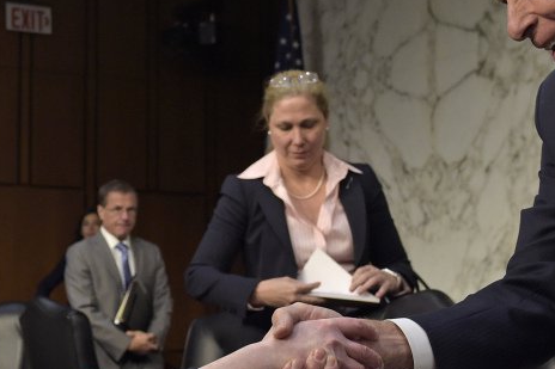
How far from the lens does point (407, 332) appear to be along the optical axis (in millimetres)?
1895

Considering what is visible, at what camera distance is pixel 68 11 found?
10.3 metres

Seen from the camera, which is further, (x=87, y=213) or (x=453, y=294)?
(x=87, y=213)

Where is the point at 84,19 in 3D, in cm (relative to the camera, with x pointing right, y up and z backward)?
(-164, 140, -1032)

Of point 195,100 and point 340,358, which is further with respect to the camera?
point 195,100

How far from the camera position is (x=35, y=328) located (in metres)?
3.73

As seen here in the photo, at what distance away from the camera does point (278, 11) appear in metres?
11.1

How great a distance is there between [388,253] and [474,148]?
220 cm

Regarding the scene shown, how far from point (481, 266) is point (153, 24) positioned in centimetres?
551

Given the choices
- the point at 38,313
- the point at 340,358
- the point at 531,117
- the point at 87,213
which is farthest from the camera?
the point at 87,213

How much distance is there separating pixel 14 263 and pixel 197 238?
1630mm

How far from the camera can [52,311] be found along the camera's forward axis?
3704mm

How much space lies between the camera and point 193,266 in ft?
12.6

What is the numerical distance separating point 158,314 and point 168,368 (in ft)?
6.05

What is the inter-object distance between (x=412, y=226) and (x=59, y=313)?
303cm

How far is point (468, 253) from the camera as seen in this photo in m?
5.93

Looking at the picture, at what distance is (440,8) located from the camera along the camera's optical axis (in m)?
6.34

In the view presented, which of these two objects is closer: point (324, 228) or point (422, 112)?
point (324, 228)

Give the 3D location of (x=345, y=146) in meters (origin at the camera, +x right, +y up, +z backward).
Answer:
(0.39, 0.22, -7.06)

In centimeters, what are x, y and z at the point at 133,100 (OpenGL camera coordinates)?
(-124, 72, -1046)

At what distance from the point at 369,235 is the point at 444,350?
2.00 metres

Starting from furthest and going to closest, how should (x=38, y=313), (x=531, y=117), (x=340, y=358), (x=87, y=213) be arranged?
1. (x=87, y=213)
2. (x=531, y=117)
3. (x=38, y=313)
4. (x=340, y=358)

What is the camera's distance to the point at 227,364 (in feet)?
5.74
